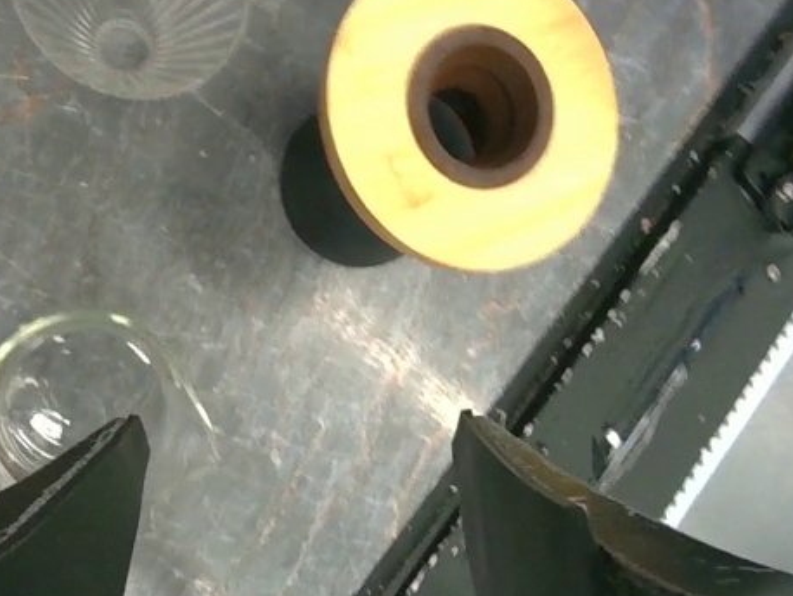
<question>how far ahead of the gripper tips is the round wooden collar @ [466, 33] along its axis
Use cm. Just the number.</question>
<answer>18.1</answer>
<question>How far should you strafe to line up with the round wooden collar, in cm? Just the number. Count right as positive.</question>
<answer>6.1</answer>
